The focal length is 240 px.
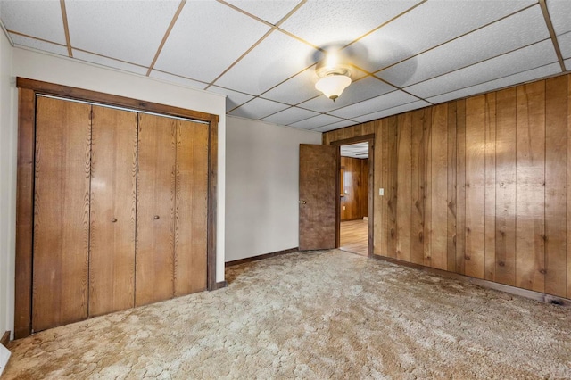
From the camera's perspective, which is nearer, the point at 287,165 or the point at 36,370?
the point at 36,370

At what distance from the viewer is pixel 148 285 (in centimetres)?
268

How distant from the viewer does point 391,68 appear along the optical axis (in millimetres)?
2436

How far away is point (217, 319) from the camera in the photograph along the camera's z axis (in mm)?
2365

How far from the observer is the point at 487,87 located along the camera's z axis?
2.97 metres

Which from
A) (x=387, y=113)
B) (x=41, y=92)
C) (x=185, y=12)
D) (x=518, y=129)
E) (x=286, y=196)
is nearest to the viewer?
(x=185, y=12)

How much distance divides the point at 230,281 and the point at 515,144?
3984mm

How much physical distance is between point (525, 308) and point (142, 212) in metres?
4.23

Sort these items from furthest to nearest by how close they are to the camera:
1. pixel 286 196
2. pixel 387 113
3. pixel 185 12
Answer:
pixel 286 196 > pixel 387 113 > pixel 185 12

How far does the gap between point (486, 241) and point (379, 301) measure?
1.70m

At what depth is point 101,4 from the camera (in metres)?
1.61

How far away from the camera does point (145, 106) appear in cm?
263

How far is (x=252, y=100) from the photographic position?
11.0ft

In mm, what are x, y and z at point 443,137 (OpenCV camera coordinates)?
(2309, -761, 3547)

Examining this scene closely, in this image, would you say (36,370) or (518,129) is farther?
(518,129)

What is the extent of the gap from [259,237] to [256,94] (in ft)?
8.11

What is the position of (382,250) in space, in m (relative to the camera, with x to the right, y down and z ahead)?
(1.70, 1.06, 4.28)

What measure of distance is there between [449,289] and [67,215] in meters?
4.31

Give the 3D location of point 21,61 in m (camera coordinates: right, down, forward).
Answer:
(-2.28, -1.11, 2.10)

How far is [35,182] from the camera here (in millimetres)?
2143

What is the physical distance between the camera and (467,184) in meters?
3.32

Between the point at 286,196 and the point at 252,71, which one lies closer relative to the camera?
the point at 252,71

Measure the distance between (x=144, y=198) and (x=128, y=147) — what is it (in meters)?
0.56
